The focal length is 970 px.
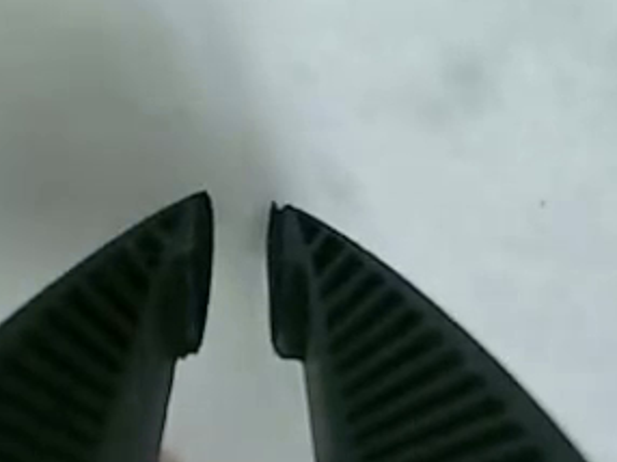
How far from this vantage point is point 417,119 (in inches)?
5.60

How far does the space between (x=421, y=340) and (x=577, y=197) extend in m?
0.052

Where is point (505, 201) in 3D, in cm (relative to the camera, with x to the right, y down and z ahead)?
(3.0, -0.4, 14.8)

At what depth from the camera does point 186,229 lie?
0.414 feet

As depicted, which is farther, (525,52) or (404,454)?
(525,52)

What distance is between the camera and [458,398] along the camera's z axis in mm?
99

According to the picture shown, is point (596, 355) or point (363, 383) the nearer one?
point (363, 383)

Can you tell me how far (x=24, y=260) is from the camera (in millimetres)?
156

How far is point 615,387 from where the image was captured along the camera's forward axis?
0.533 feet

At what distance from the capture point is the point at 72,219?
0.498 ft

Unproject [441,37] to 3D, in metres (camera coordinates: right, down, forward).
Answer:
(0.019, -0.027, 0.136)

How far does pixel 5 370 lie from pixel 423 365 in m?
0.043

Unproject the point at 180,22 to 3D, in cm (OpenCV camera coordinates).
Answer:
(-1.8, -3.0, 13.6)

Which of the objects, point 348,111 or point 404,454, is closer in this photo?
point 404,454

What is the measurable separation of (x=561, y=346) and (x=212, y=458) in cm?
6.2

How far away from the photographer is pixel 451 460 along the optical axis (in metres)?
0.093

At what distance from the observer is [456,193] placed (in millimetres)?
148

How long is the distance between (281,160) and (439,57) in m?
0.028

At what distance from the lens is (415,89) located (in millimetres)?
140

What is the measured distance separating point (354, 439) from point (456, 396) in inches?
0.44

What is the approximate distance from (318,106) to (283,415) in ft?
0.186
